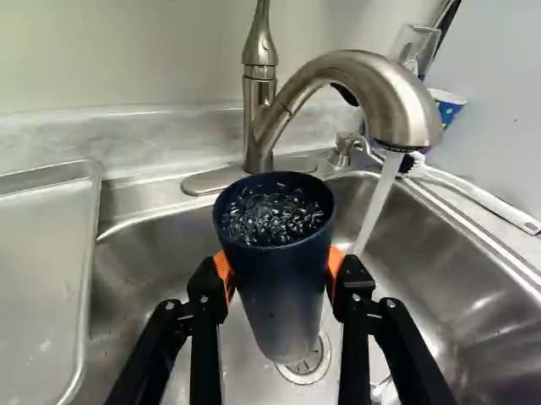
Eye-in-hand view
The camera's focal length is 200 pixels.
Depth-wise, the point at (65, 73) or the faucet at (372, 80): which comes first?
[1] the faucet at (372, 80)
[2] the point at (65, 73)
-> [1] the faucet at (372, 80)
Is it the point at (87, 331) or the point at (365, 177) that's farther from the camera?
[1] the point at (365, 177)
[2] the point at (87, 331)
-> [1] the point at (365, 177)
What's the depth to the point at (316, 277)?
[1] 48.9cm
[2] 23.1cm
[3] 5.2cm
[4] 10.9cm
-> [4] 10.9cm
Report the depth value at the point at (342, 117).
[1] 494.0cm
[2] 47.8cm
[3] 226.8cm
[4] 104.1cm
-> [2] 47.8cm
